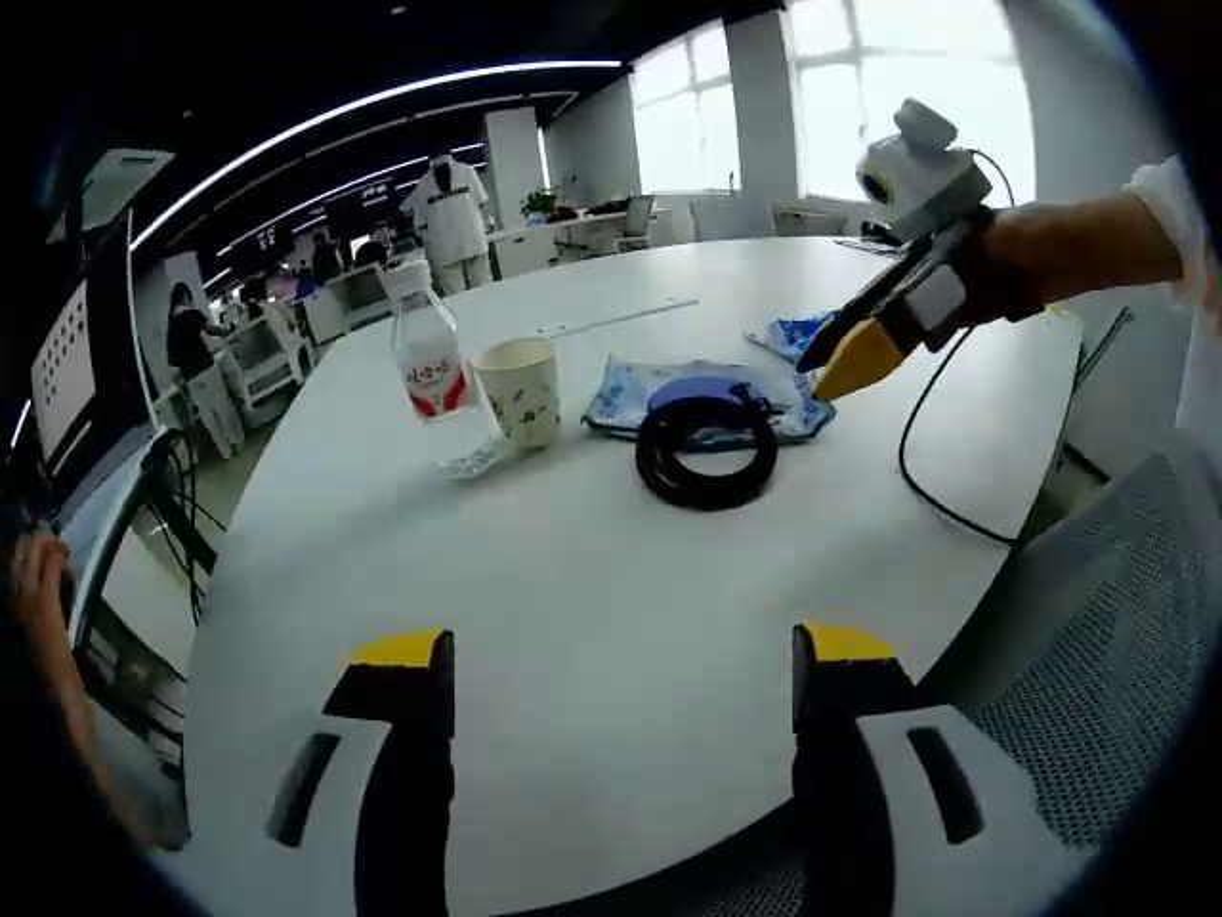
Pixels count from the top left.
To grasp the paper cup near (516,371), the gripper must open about 5.7 cm.
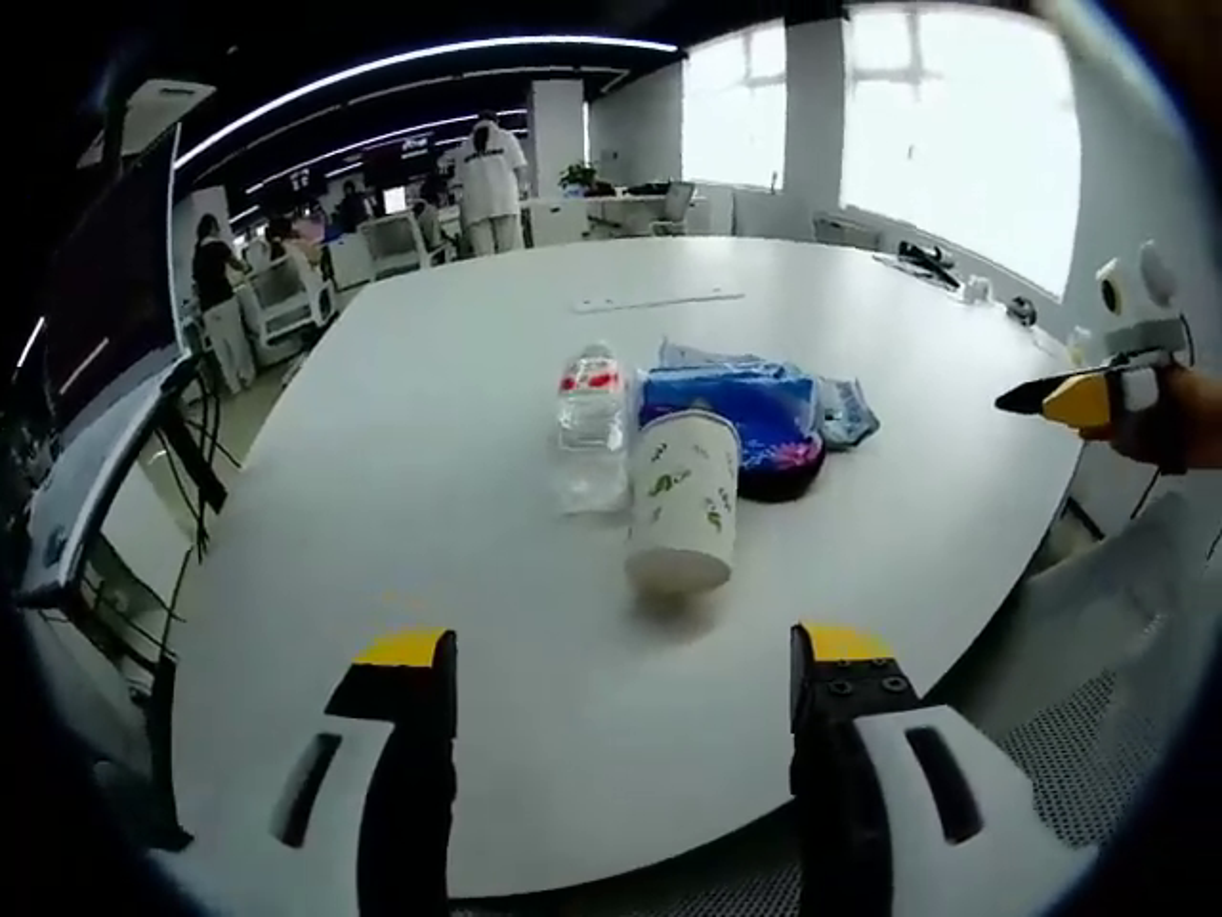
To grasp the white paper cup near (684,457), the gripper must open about 5.2 cm.
